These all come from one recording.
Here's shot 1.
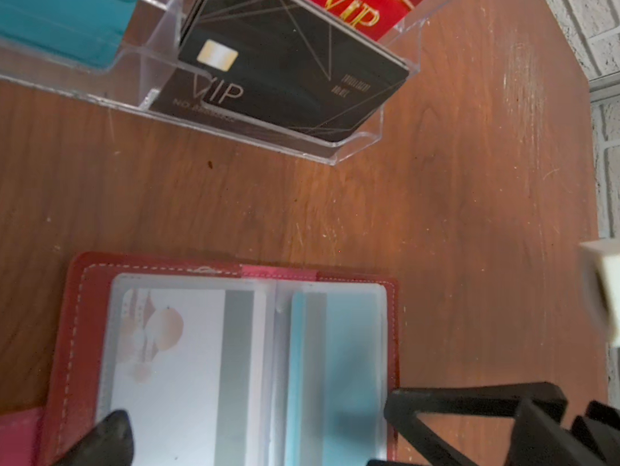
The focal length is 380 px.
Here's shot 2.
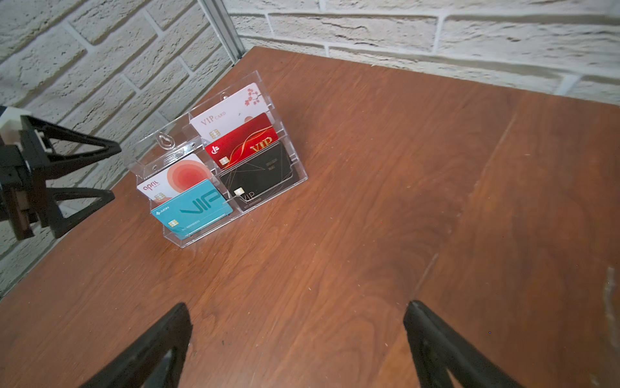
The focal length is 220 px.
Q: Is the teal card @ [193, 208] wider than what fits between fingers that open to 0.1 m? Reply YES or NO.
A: NO.
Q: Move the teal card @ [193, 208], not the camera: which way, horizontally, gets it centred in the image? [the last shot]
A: Right.
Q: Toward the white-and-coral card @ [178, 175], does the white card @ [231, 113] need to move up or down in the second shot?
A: Down.
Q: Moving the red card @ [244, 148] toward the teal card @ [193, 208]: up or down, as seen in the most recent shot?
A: Down.
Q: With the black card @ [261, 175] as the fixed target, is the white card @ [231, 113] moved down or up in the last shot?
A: Down.
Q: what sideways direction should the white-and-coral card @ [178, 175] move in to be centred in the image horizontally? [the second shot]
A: Right.
